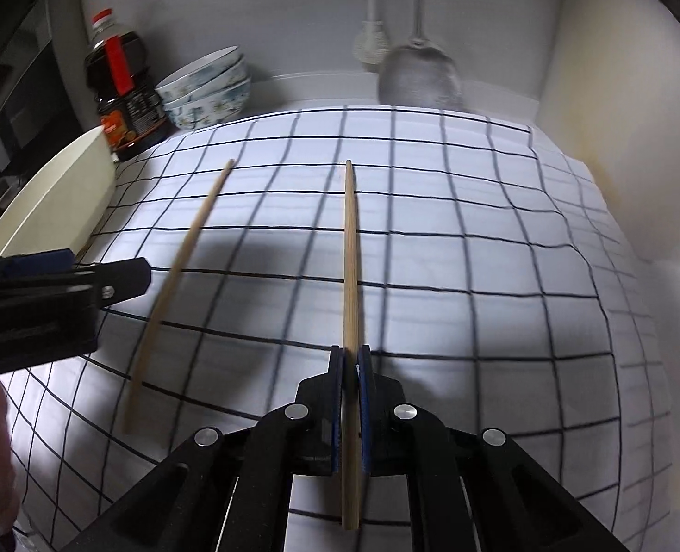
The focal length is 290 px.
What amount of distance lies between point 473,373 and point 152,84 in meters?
0.490

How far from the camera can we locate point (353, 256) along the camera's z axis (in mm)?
161

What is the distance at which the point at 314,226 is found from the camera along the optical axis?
0.180 meters

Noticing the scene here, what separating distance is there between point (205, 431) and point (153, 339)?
0.105 metres

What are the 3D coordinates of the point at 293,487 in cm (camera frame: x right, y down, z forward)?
(-2.0, 8.7, 9.2)

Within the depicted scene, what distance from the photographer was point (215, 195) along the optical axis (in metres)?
0.213

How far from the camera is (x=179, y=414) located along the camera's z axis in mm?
112

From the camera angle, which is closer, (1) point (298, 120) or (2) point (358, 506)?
(2) point (358, 506)

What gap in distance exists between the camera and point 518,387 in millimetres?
109

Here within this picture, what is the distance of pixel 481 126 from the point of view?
223 millimetres

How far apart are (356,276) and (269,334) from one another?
55mm

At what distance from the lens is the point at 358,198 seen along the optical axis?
7.66 inches

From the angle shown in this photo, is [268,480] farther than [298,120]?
No

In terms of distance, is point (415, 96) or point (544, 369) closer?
point (544, 369)

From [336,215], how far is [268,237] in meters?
0.046

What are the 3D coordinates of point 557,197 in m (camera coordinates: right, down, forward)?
(0.191, -0.073, 0.192)

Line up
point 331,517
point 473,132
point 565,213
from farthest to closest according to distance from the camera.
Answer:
1. point 473,132
2. point 565,213
3. point 331,517

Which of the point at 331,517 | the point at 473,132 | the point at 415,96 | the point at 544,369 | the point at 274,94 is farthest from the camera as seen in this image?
the point at 274,94

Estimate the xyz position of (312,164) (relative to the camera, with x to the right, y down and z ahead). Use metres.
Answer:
(-0.023, -0.095, 0.227)

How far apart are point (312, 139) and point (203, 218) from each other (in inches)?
4.82

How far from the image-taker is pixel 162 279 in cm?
16.5

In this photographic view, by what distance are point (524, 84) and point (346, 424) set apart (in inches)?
17.90

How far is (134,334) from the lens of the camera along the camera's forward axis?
14.1cm
